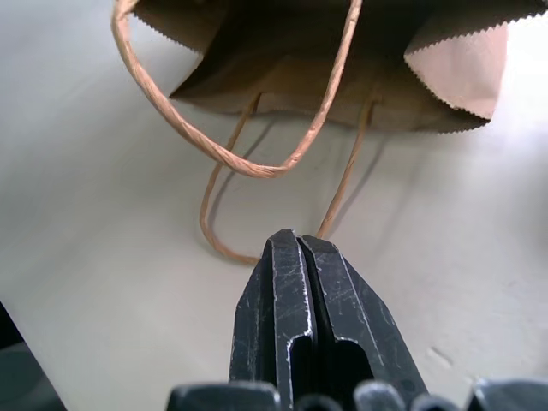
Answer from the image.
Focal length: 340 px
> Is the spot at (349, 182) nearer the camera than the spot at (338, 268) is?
No.
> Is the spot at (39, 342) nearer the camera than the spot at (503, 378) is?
No.
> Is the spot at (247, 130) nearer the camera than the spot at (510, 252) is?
No.
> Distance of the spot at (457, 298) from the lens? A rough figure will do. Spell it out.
Fourteen centimetres.
